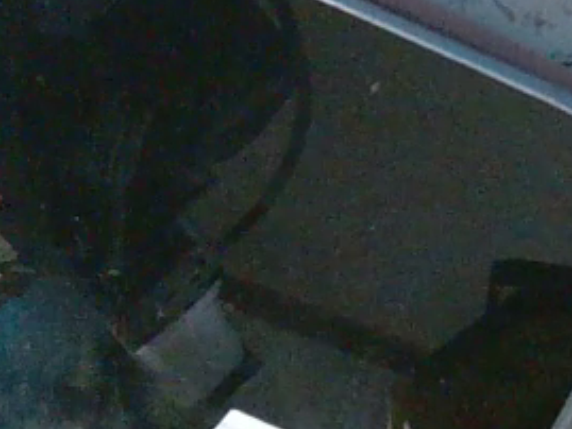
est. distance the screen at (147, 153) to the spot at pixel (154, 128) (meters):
0.003
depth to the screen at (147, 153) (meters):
0.102
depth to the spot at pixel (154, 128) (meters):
0.101
